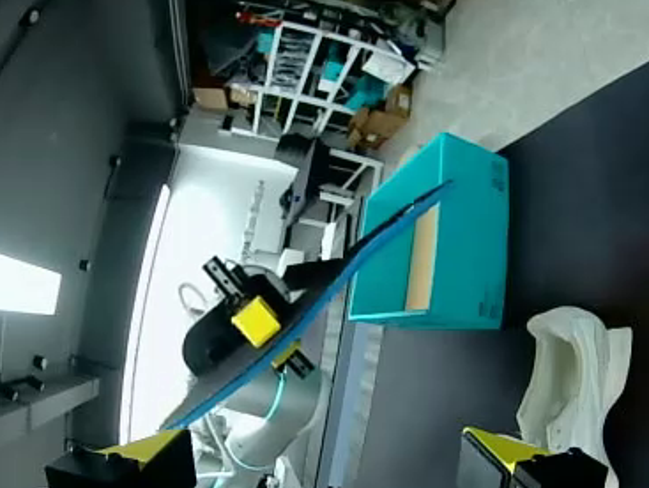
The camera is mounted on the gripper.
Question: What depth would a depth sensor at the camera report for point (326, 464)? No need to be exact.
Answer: 1.2 m

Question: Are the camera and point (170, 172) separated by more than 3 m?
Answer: Yes

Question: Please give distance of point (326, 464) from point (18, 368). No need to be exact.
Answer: 3.4 m

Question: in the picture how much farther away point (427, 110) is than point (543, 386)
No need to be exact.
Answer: 2.7 m

